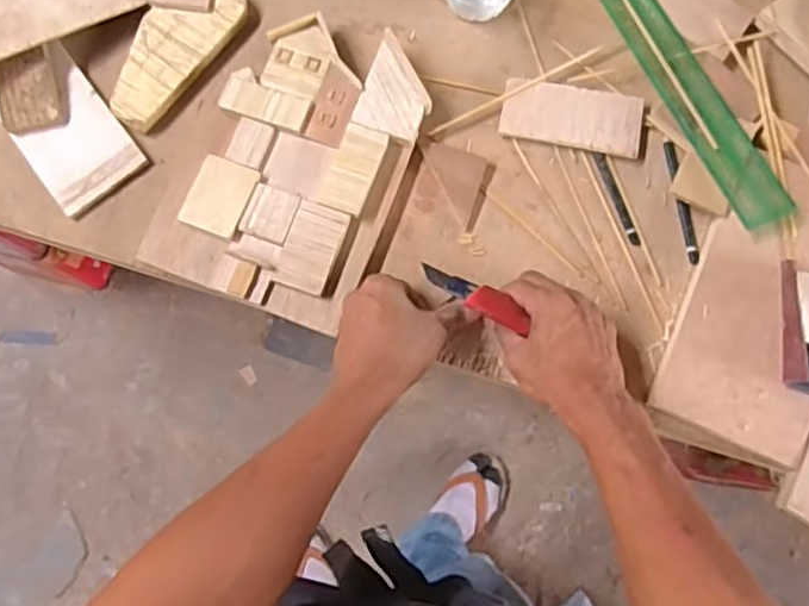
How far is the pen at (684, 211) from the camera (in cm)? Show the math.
Edge pixels: (667, 140), (696, 265)
Real size parallel to the image plane ~ 11.5 cm
Size in the image = sqrt((696 - 667)**2 + (265 - 140)**2) = 128 px
Focal length ~ 680 px
Distance = focal length * real size / size in the image = 680 * 11.5 / 128 = 61.1 cm
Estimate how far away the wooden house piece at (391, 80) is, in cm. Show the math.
Edge pixels: (390, 30), (353, 122)
Real size parallel to the image plane ~ 9.3 cm
Size in the image = sqrt((390 - 353)**2 + (122 - 30)**2) = 99 px
Distance = focal length * real size / size in the image = 680 * 9.3 / 99 = 63.9 cm
